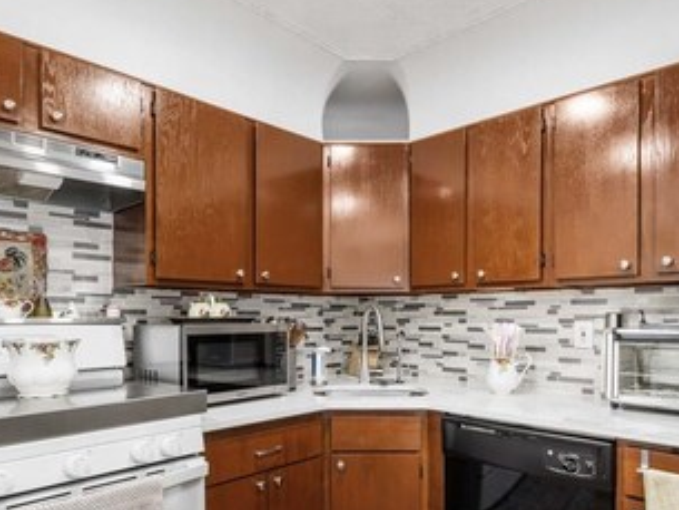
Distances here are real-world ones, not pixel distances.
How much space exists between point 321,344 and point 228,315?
2.79 feet

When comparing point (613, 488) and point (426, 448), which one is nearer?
point (613, 488)

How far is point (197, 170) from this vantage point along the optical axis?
2.38m

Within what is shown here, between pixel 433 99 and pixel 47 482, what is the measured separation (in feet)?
8.22

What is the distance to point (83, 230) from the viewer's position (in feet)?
7.55

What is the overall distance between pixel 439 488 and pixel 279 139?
1788 mm

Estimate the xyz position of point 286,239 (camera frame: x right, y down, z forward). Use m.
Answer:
(-0.26, -0.05, 2.72)

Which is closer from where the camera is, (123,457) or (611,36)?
(123,457)

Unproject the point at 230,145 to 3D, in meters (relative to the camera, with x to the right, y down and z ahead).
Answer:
(-0.48, -0.46, 2.53)

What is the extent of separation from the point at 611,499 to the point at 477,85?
199 cm

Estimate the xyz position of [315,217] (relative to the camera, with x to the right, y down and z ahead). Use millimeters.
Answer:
(-126, -168, 2883)

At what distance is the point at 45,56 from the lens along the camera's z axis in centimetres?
199

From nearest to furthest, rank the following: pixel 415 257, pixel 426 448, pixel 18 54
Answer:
pixel 18 54 → pixel 426 448 → pixel 415 257

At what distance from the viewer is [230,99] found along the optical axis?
2.69m

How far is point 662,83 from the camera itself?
2150 mm

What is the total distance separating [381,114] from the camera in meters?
3.31

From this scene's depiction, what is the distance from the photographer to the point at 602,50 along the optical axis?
7.97 ft

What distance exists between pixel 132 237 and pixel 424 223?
142cm

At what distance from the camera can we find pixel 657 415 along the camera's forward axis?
2.05m

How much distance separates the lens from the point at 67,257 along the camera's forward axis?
2236 millimetres

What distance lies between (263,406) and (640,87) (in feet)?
6.35

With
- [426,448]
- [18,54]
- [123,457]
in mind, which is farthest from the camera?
[426,448]
